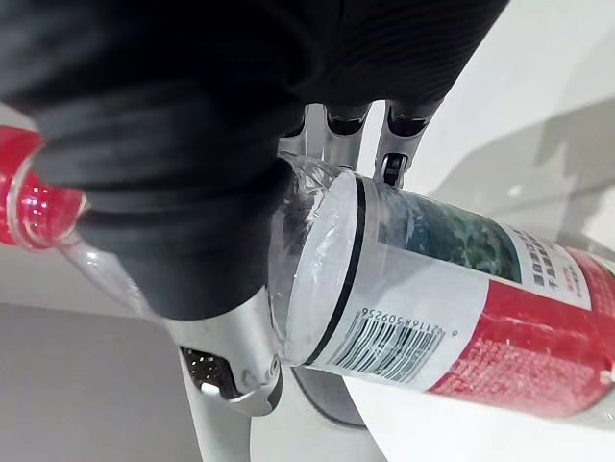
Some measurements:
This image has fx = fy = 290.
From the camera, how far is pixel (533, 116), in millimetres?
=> 150 millimetres
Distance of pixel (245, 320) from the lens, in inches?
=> 2.4 inches
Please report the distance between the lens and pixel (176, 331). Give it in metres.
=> 0.061 metres
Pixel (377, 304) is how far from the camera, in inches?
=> 3.4 inches
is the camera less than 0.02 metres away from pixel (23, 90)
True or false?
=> false
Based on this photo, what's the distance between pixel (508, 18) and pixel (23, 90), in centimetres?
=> 24.4 centimetres
